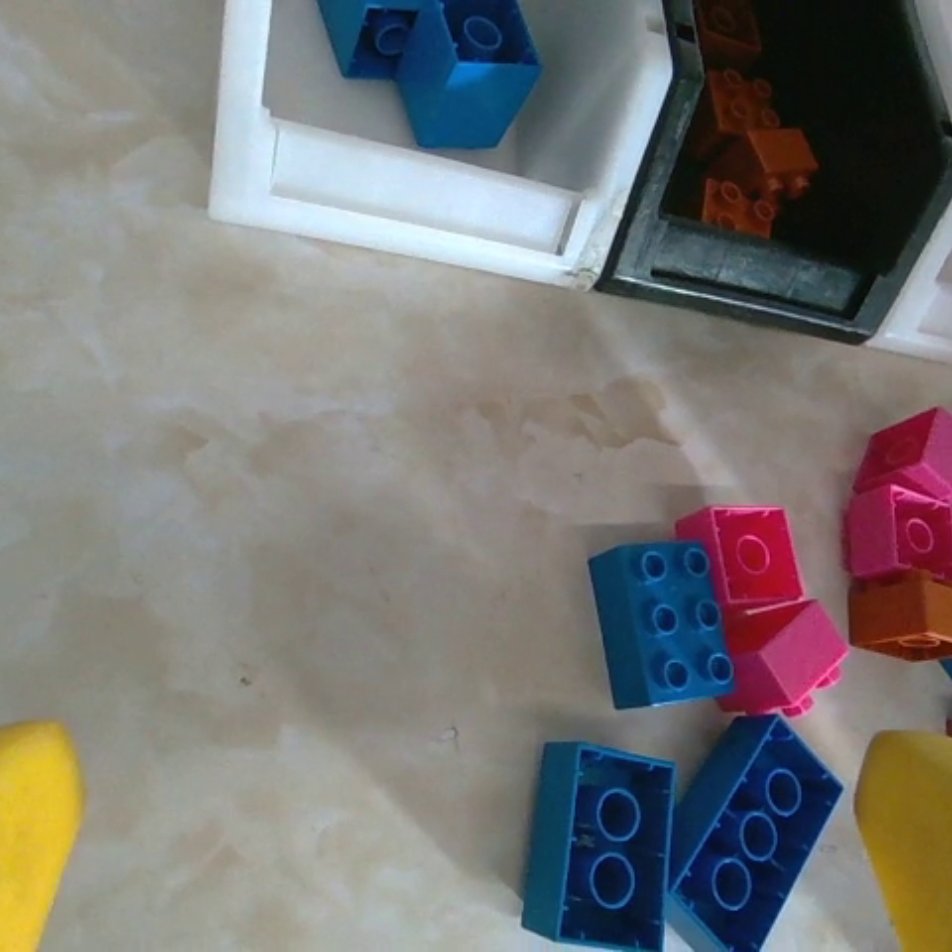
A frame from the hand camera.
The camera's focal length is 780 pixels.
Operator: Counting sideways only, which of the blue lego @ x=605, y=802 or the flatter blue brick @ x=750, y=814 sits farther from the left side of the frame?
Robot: the flatter blue brick
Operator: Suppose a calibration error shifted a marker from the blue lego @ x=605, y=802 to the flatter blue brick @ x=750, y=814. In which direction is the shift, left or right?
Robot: right
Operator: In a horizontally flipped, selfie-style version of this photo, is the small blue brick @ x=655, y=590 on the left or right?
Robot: left
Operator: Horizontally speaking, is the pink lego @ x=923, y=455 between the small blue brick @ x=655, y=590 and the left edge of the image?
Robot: no
